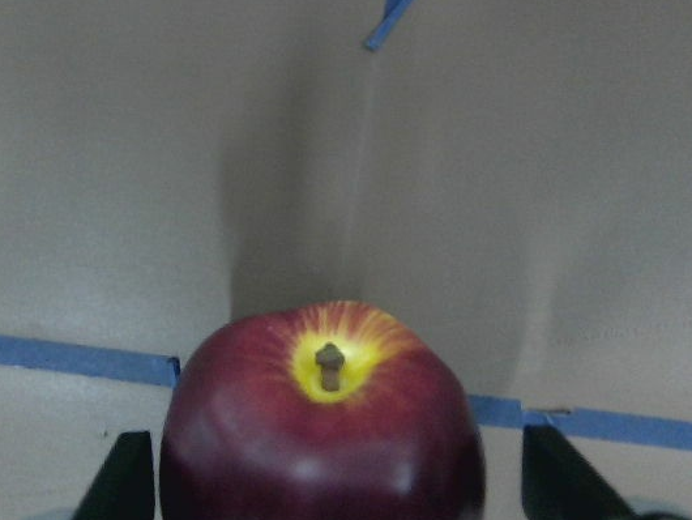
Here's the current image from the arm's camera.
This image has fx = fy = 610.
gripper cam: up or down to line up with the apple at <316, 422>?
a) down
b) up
b
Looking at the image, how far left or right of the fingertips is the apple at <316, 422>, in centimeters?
0.6 cm to the left
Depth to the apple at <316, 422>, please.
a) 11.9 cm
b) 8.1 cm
a
